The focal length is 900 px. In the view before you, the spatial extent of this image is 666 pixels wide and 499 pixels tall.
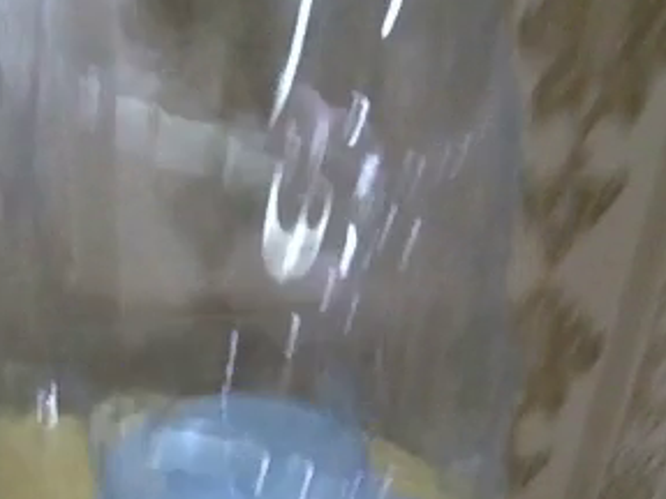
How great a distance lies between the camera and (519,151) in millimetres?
361

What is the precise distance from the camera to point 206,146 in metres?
0.331

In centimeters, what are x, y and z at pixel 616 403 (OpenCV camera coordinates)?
(13.1, 7.2, 42.5)

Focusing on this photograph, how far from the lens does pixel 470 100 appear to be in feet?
1.161

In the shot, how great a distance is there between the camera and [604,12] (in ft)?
1.132

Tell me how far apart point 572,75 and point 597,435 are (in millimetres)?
175

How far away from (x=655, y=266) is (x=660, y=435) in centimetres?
9.4

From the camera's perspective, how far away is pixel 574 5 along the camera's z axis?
342mm

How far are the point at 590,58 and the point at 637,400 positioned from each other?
0.166m

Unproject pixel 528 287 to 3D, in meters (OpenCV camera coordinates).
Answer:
(0.081, 0.017, 0.387)

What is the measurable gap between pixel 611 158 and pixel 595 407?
12.1 centimetres

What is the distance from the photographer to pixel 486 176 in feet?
1.191

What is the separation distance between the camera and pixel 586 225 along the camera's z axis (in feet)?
1.251

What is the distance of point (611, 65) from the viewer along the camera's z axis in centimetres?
35.5

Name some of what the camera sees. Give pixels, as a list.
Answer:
- clear plastic bottle [190,276]
